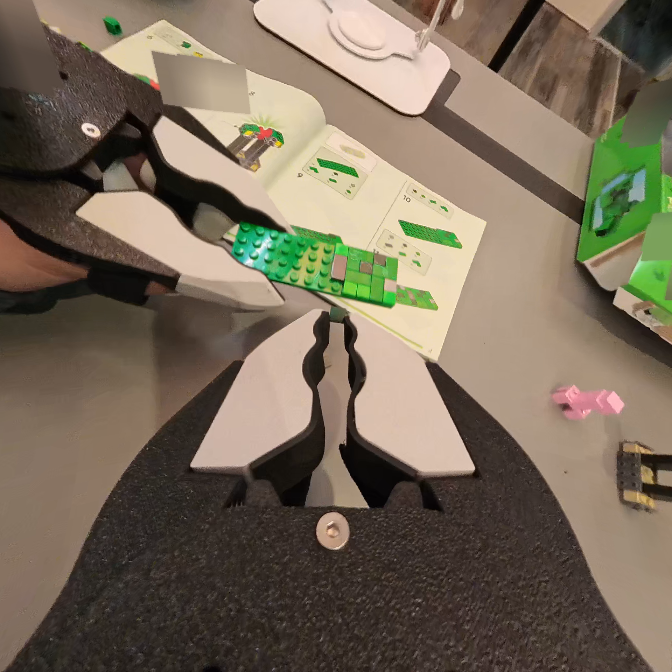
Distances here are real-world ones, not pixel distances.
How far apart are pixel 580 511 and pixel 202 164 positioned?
1.183 ft

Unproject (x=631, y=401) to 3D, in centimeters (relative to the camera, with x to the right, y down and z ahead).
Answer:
(29.1, 6.5, 27.8)

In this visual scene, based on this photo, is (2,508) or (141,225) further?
(2,508)

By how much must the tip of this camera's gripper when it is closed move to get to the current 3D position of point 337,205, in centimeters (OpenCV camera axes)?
(0.1, -11.2, 11.9)

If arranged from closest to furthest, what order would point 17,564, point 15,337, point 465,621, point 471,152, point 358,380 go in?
point 465,621 → point 358,380 → point 17,564 → point 15,337 → point 471,152

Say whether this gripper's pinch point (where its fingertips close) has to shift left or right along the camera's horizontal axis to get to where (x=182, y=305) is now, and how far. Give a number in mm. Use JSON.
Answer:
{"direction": "left", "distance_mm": 110}

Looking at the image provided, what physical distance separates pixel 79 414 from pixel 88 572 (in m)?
0.163

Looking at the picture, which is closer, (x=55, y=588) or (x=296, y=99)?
(x=55, y=588)

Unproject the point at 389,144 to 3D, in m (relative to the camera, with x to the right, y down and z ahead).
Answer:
(0.059, -0.211, 0.309)

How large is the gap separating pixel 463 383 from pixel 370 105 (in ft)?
1.056

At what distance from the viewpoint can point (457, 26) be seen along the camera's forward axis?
6.043 ft

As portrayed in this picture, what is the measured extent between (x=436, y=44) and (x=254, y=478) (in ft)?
1.906

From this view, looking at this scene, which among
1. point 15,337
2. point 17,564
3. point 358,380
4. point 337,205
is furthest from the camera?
point 337,205

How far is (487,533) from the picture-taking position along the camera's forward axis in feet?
0.173

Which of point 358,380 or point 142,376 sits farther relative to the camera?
point 142,376

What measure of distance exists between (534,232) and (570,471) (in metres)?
0.249

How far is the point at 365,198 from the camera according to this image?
0.898 ft

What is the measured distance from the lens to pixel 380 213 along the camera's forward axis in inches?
10.75

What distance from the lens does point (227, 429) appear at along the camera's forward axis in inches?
2.81

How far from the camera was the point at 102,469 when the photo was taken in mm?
162

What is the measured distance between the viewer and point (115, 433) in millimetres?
169

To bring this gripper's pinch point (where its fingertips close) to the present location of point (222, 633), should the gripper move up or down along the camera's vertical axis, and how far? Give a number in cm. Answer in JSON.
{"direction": "down", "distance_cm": 5.1}

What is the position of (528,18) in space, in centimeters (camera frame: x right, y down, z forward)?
(68.2, -112.3, 99.8)

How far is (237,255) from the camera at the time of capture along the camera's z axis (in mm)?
155

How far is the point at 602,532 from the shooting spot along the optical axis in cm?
22.6

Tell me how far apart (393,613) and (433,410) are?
0.046 metres

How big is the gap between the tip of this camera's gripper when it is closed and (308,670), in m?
0.119
